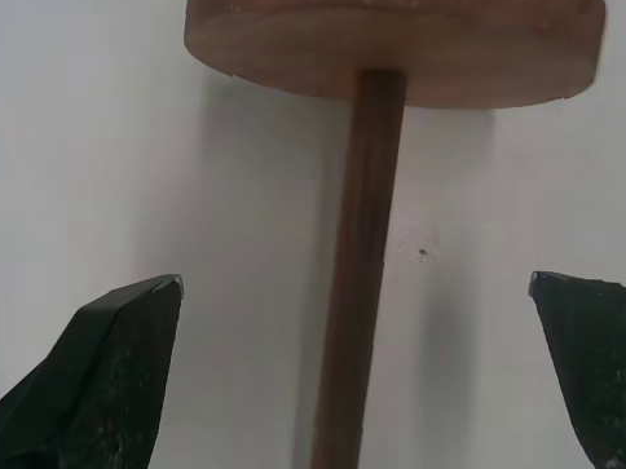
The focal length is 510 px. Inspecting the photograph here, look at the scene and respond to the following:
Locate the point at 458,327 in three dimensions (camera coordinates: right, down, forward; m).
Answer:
(0.045, 0.029, 0.156)

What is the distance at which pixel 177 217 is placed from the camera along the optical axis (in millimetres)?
164

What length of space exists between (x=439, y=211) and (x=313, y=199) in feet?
0.127

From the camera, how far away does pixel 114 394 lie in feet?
0.226

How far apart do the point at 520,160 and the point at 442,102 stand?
0.041 metres

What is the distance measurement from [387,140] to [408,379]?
84 millimetres

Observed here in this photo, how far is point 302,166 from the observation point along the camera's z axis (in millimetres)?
159

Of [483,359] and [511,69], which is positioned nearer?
[511,69]

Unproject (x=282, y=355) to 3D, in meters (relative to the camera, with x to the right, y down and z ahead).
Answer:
(-0.010, 0.038, 0.160)

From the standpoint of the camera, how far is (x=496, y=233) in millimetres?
155

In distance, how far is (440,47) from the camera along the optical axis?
0.088 meters

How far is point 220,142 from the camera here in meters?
0.162

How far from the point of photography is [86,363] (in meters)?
0.065

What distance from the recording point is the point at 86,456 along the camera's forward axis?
0.062m

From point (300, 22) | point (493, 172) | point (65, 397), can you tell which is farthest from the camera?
point (493, 172)

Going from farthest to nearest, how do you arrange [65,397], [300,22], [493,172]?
[493,172]
[300,22]
[65,397]

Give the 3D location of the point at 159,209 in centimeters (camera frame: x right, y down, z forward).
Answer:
(-4.9, -0.8, 16.5)

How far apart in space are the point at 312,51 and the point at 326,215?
68 millimetres

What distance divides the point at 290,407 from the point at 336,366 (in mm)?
59

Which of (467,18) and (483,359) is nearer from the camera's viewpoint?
(467,18)

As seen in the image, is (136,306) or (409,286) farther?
(409,286)

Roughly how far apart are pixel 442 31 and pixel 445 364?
0.107 metres

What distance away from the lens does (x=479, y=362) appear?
0.510 feet
